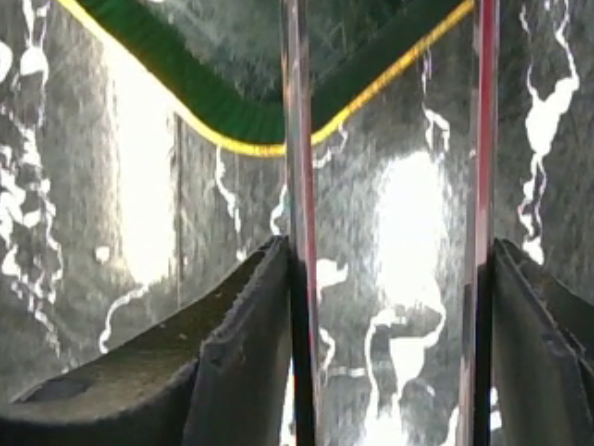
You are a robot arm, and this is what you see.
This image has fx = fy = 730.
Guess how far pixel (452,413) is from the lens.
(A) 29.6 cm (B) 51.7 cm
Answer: (A)
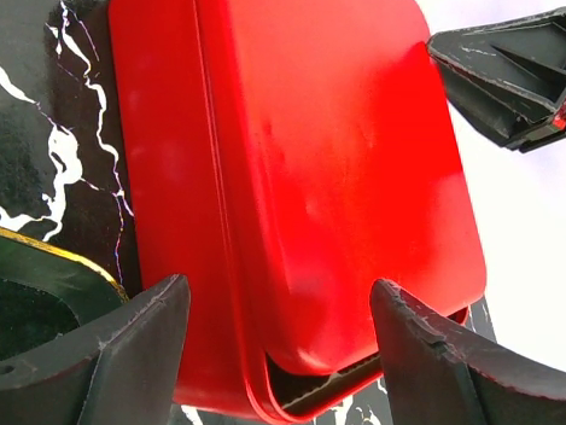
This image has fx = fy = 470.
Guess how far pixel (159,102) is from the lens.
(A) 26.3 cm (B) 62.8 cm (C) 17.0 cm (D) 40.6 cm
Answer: (C)
